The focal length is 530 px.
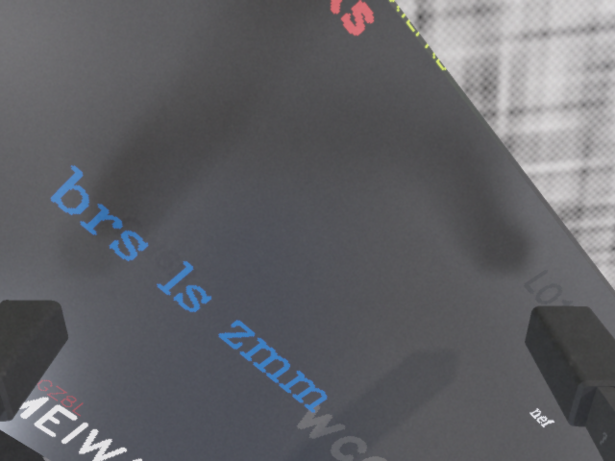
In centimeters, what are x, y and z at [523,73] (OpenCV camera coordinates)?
(5.2, -3.8, 12.6)

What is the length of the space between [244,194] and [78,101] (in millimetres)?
28

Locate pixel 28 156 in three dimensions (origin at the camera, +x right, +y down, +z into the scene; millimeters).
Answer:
(-43, -12, 84)

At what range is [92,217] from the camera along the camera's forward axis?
0.292ft

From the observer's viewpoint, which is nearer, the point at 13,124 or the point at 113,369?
the point at 13,124

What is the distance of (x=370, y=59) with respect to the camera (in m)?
0.077

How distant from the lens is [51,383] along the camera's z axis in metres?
0.105

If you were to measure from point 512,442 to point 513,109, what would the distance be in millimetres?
77

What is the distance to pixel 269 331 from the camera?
0.325 feet

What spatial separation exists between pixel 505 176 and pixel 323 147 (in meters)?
0.030

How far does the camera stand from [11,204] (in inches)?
3.47

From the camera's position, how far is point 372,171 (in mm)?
85

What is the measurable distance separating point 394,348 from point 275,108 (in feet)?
0.165

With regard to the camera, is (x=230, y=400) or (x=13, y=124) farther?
(x=230, y=400)

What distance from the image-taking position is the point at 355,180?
0.085 meters

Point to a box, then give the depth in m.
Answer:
[243, 233], 0.090 m

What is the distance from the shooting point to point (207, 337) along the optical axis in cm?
10.0
